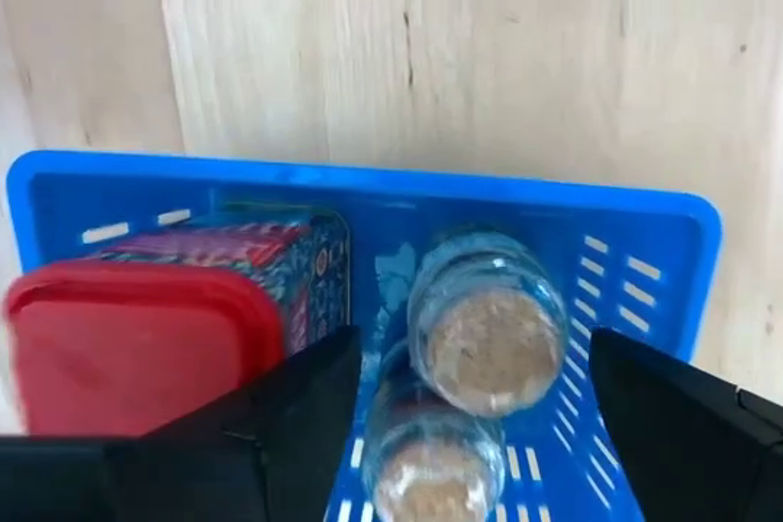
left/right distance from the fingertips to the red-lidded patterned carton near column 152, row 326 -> Left by 56 millimetres
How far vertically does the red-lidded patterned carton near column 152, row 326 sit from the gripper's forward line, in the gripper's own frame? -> Up by 19 millimetres
